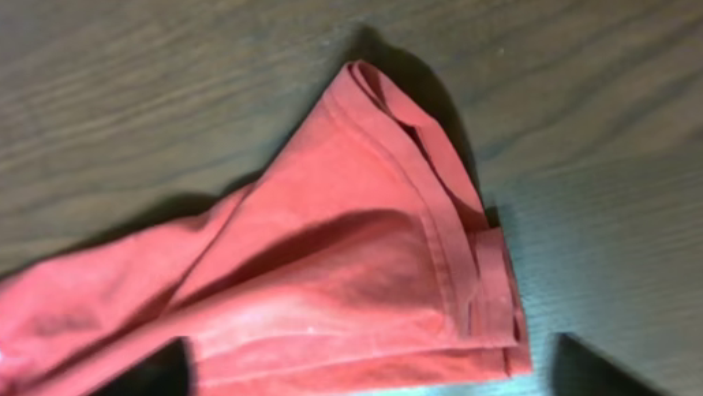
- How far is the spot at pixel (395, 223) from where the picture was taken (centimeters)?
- 21.7cm
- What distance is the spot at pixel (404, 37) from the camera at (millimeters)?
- 195mm
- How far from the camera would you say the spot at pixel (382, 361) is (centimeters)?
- 25.6cm
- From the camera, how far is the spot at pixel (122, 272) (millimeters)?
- 260mm
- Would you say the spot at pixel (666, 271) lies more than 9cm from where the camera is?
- yes
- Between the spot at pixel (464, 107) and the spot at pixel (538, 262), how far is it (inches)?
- 3.5in
